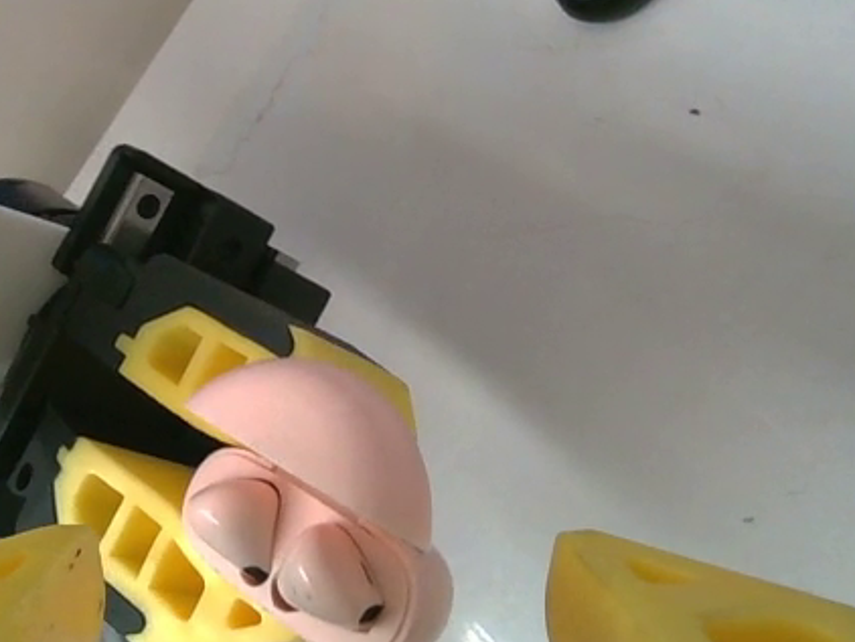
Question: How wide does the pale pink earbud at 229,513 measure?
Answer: 1.4cm

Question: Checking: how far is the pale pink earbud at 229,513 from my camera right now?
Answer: 12.4cm

